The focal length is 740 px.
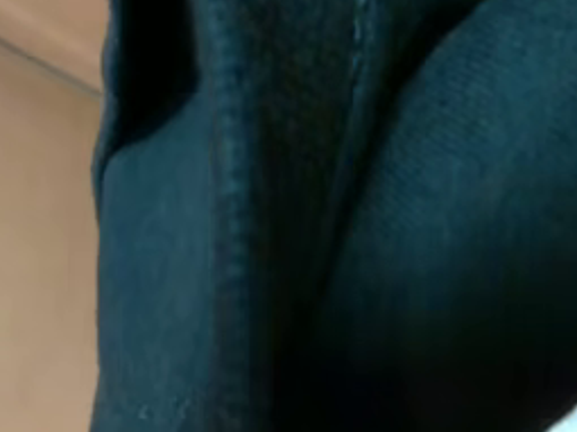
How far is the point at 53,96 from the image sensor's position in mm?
526

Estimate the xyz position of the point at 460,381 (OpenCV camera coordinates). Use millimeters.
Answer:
(20, 19, 86)

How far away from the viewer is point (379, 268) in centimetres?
8.7

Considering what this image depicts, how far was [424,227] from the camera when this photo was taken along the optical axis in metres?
0.087

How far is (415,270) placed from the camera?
0.086 m

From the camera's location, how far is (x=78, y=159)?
546mm

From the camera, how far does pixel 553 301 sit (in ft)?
0.284

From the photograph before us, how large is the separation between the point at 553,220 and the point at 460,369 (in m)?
0.020

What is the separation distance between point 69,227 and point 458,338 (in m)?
0.493

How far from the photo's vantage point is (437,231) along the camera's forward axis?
0.087 metres

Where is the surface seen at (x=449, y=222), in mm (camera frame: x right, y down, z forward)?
(18, 1, 87)

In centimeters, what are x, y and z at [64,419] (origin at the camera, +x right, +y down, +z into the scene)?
(-17.2, 15.6, 53.9)

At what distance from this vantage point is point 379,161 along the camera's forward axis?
0.090 metres

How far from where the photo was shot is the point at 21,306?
511 mm
